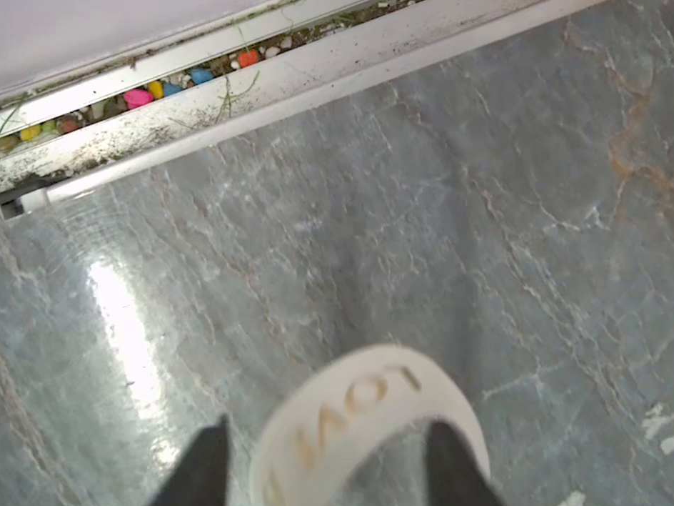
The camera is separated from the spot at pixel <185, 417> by 183mm.
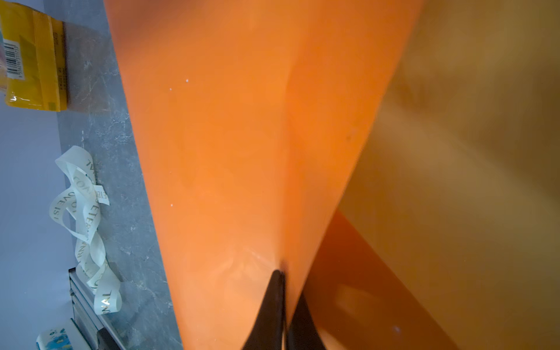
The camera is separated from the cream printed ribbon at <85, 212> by 287mm.
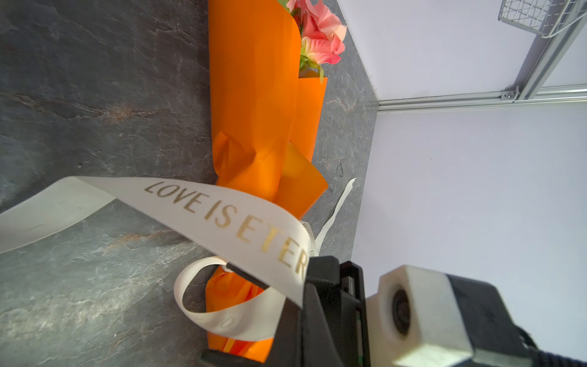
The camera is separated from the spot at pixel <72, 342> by 160mm.
